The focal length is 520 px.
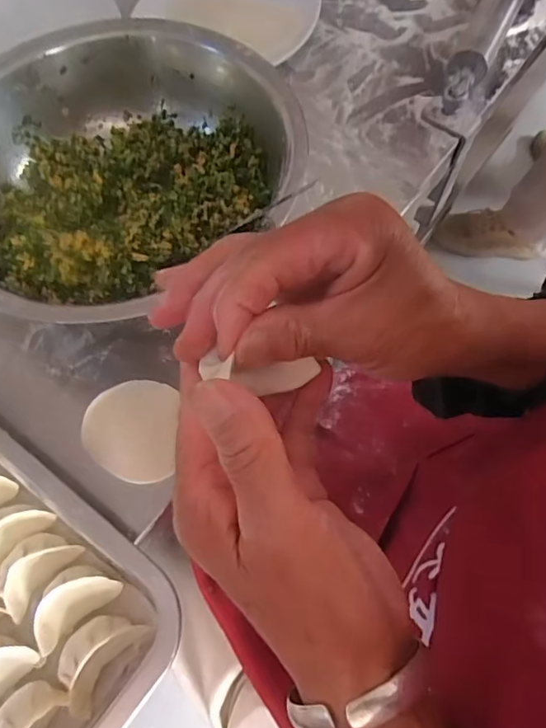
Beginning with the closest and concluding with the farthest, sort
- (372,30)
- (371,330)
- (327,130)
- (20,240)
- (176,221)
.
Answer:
(371,330)
(20,240)
(176,221)
(327,130)
(372,30)

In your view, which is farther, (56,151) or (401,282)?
(56,151)

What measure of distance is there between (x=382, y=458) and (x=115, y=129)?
382mm

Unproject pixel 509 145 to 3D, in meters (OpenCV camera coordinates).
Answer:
(0.583, -0.539, 1.312)

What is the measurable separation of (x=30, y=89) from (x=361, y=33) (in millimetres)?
337

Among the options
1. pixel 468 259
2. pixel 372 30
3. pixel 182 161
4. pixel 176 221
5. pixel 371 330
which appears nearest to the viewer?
pixel 371 330

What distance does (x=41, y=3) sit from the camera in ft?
1.976

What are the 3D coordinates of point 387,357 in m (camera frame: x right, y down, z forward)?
(0.046, -0.003, 0.210)

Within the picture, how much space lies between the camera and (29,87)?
1.469ft

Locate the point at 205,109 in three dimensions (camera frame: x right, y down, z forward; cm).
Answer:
(-6.1, -22.8, 46.9)

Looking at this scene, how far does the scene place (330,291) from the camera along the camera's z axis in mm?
214

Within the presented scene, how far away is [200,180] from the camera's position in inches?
16.30

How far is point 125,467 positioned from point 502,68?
20.47 inches

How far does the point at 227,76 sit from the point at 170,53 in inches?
2.24

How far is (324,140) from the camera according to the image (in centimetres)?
49.3

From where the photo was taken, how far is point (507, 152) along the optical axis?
1.330m

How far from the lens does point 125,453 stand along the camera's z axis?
36.7cm

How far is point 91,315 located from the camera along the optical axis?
0.321 metres

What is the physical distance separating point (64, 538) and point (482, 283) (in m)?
1.127

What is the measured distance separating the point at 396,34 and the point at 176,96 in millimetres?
252

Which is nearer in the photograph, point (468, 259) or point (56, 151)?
point (56, 151)

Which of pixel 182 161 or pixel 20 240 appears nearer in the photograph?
pixel 20 240

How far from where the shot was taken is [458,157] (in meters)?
0.511
